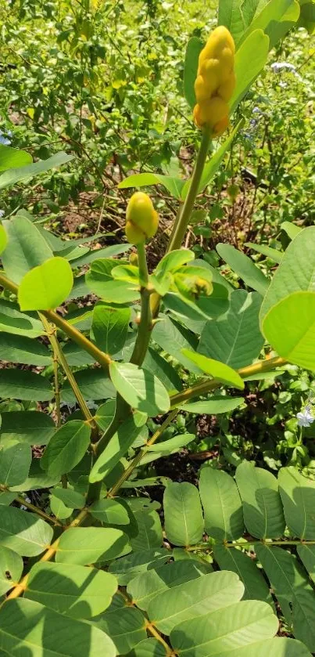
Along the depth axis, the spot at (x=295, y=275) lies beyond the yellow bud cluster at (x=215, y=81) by 11.8 centimeters.
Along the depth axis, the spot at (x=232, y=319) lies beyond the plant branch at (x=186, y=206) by 19.7 centimeters.
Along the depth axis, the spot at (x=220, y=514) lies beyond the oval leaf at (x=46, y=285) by 33.9 centimeters.
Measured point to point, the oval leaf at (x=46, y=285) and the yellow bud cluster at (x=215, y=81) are 22.6 centimeters apart.
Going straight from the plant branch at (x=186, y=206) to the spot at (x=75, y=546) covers 38.2 centimeters.
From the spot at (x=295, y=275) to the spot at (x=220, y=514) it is 41.8 centimeters.
